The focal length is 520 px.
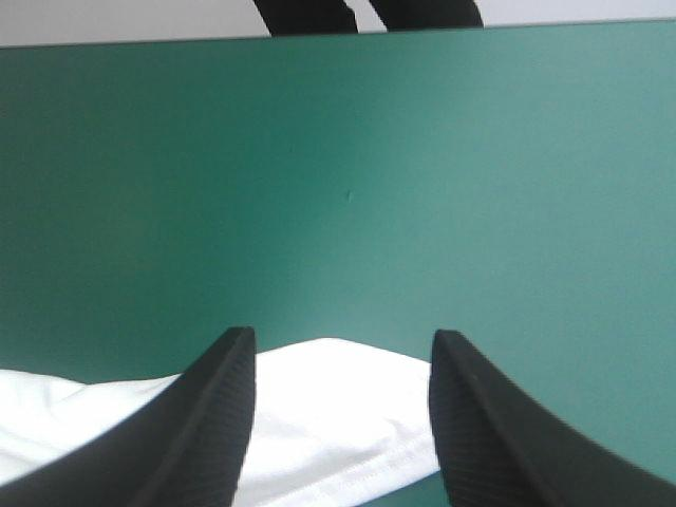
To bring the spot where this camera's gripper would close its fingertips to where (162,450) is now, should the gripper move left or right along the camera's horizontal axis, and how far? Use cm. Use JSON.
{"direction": "left", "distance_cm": 2.5}

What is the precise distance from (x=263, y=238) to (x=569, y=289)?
0.19 meters

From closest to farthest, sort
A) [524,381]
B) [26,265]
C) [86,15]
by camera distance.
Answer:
1. [524,381]
2. [26,265]
3. [86,15]

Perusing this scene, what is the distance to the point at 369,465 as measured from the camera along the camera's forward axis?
288mm

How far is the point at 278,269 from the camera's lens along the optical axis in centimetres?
34.0

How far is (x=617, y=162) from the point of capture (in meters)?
0.32

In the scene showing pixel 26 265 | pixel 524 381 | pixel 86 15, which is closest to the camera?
pixel 524 381

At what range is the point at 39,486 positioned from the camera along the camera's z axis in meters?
0.06

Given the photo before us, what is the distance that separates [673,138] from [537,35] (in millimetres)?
112

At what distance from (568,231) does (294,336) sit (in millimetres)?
178

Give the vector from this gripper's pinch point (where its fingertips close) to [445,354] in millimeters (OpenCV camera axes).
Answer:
(20, -7, -17)

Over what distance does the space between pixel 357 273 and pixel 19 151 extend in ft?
0.95

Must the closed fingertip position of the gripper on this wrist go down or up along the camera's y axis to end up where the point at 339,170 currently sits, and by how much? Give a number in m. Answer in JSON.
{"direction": "up", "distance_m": 0.072}

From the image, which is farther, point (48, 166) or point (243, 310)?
point (48, 166)

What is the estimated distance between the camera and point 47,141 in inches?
16.30

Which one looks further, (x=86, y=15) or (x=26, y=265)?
(x=86, y=15)

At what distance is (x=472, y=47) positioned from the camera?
1.215 ft

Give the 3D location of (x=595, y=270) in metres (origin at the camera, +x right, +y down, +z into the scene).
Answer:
(0.150, 0.024, 0.305)

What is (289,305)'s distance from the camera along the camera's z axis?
0.33 metres

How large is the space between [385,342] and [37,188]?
0.29 metres

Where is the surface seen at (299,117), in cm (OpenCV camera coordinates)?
(-2.7, -8.1, 37.8)

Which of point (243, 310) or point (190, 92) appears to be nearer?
point (243, 310)

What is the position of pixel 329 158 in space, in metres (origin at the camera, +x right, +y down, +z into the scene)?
(-0.006, -0.049, 0.362)

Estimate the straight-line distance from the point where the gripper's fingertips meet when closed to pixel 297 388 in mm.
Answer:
196

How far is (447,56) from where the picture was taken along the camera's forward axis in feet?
1.22

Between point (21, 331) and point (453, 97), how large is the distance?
0.34 metres

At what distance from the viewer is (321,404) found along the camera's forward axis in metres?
0.30
